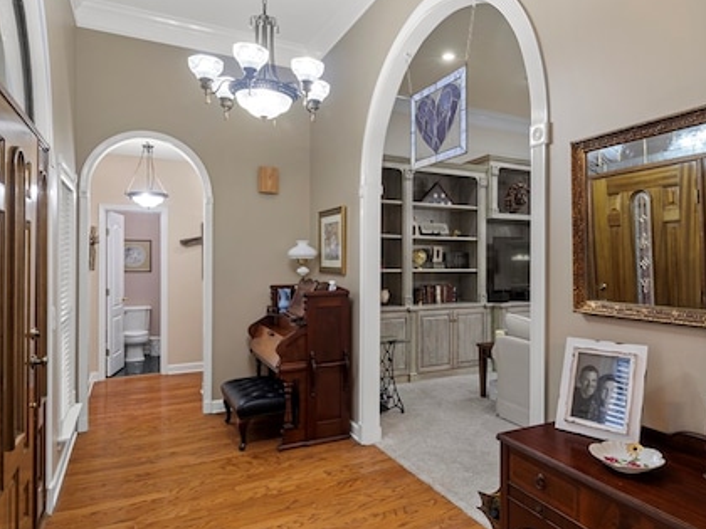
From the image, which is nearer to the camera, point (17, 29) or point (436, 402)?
point (17, 29)

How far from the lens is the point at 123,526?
2.89m

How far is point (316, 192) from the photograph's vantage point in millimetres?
4948

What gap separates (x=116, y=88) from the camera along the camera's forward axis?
14.8 ft

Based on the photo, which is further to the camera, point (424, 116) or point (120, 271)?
point (120, 271)

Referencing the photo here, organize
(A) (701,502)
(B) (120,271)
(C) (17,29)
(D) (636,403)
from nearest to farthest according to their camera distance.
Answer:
1. (A) (701,502)
2. (D) (636,403)
3. (C) (17,29)
4. (B) (120,271)

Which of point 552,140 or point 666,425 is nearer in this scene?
point 666,425

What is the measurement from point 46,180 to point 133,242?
5.64 m

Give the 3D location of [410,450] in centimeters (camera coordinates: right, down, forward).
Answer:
(45, 141, 379)

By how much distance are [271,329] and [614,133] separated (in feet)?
11.8

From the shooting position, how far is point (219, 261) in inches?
191

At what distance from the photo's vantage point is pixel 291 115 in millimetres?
5011

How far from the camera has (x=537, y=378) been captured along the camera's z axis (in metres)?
2.24

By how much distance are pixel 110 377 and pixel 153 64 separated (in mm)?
3902

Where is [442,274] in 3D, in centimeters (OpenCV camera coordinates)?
(123, 13, 662)

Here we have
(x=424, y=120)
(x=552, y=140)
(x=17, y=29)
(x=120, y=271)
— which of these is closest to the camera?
(x=552, y=140)

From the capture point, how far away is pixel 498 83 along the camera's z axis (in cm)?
518

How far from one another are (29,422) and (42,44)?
193cm

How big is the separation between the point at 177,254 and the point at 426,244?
3.28 metres

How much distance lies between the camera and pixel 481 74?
4.96 meters

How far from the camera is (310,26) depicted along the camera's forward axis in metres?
4.55

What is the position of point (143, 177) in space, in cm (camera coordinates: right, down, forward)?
(-270, -116, 683)

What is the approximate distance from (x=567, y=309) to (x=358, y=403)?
7.61ft
